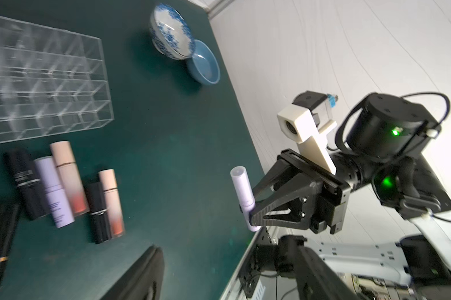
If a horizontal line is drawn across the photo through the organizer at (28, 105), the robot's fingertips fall below it.
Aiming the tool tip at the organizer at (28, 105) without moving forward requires 245 millimeters left and 25 millimeters up.
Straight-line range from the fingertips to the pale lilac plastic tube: 100 millimeters.
